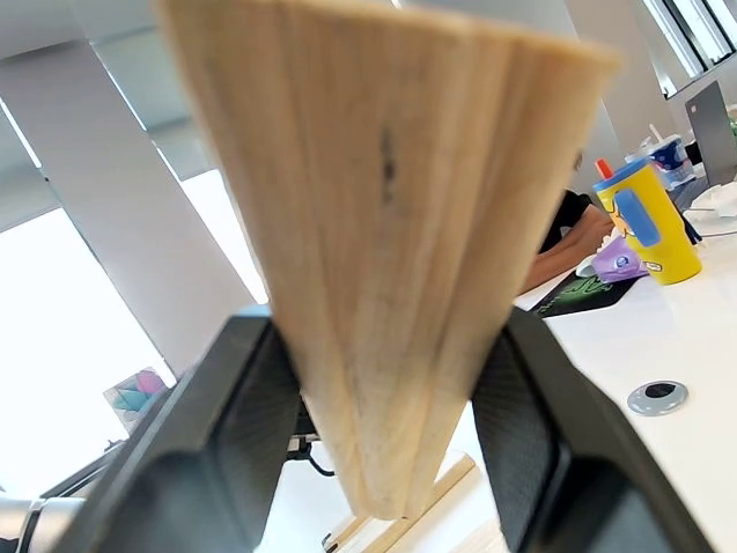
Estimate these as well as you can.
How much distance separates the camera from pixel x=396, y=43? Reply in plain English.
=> It's roughly 4.3 cm from the lens.
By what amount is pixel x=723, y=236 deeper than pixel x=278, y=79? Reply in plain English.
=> Estimated 57.6 cm.
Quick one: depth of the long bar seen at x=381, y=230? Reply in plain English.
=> 5.7 cm, roughly.
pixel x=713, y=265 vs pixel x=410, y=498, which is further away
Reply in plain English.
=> That's pixel x=713, y=265.
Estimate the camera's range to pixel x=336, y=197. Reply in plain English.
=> Approximately 5.5 cm.
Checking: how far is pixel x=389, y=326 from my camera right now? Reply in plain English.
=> Estimated at 6.6 cm.
